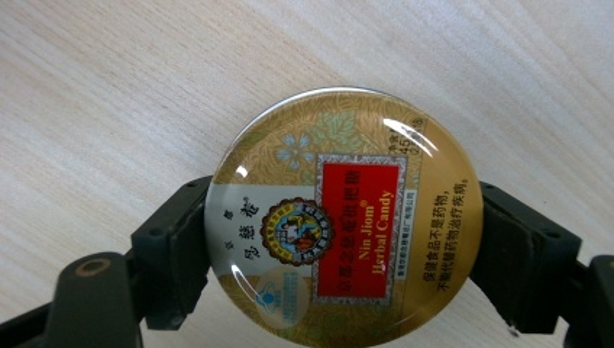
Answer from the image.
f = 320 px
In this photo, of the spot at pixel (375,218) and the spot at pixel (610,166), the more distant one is the spot at pixel (610,166).
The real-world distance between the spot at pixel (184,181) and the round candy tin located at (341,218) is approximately 57 millimetres.
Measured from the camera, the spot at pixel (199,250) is 72 millimetres away.
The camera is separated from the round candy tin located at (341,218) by 67 millimetres.
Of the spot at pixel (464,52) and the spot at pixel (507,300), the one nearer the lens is the spot at pixel (507,300).
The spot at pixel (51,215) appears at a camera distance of 103 millimetres.
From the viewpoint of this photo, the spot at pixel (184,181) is 100 millimetres away.
